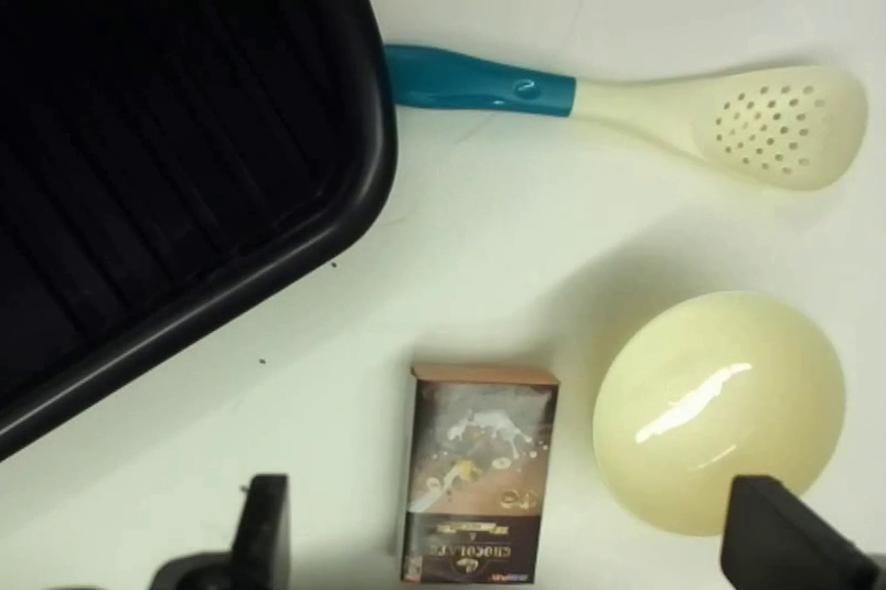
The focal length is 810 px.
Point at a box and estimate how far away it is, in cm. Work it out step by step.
Position in the image: (483, 406)
Edges: (472, 583), (486, 367)
Size in pixels = sqrt((486 - 472)**2 + (583 - 367)**2) = 216 px
Real size ~ 7.5 cm
Depth = focal length * real size / size in pixels = 810 * 7.5 / 216 = 28.1 cm
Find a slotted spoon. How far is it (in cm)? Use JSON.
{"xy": [768, 122], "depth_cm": 25.7}
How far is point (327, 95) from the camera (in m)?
0.248
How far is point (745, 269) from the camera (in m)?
0.277
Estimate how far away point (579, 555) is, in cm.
30.6
